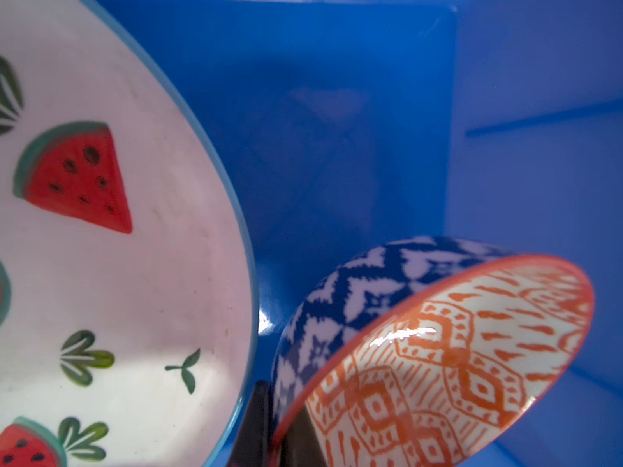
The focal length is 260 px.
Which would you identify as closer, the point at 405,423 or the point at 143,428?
the point at 143,428

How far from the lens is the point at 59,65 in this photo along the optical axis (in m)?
0.066

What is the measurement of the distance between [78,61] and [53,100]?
0.046 ft

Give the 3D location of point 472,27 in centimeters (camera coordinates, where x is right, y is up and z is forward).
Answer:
(7.7, 9.4, 14.5)

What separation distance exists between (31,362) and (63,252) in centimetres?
4.2

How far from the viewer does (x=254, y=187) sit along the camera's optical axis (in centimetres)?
12.8

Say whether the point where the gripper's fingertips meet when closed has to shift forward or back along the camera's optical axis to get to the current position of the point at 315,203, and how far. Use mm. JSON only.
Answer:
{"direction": "forward", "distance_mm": 49}

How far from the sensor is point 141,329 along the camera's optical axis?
9.0 centimetres

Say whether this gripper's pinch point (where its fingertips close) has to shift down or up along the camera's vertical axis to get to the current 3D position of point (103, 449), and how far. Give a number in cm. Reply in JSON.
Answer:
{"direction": "down", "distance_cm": 2.8}

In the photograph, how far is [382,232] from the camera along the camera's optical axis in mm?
157

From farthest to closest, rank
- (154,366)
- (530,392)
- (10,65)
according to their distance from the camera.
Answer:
(530,392)
(154,366)
(10,65)

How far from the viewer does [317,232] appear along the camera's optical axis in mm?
143

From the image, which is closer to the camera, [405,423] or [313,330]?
[313,330]

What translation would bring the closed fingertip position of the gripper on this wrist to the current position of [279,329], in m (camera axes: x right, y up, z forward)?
(-0.006, 0.004, 0.054)

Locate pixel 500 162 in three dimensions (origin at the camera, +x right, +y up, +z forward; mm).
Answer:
(88, 31, 140)

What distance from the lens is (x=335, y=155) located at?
0.140 metres

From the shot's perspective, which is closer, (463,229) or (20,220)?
(20,220)

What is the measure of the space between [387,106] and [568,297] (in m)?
0.105

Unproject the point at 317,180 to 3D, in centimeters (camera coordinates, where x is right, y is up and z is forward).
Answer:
(0.2, 2.5, 13.9)

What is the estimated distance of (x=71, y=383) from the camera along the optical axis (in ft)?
0.282

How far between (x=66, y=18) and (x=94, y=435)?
0.134 m

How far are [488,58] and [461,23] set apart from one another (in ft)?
0.083

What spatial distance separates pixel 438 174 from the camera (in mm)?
163

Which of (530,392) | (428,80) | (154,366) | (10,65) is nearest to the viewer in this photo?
(10,65)

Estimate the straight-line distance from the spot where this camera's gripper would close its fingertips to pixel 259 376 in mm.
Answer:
62

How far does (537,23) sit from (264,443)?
17.3 cm

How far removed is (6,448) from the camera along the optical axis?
0.082 metres
